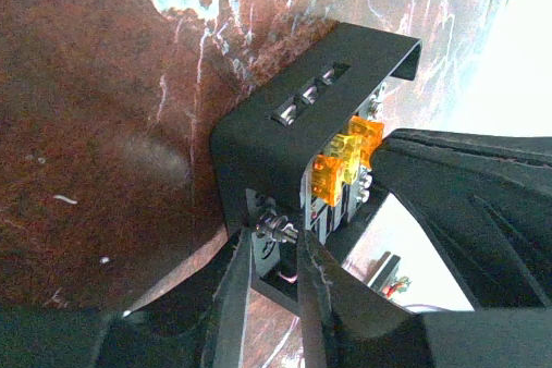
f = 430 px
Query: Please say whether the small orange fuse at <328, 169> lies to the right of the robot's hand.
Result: Yes
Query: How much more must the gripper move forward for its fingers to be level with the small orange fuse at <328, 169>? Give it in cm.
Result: 0.6
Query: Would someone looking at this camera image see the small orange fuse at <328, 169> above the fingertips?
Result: Yes
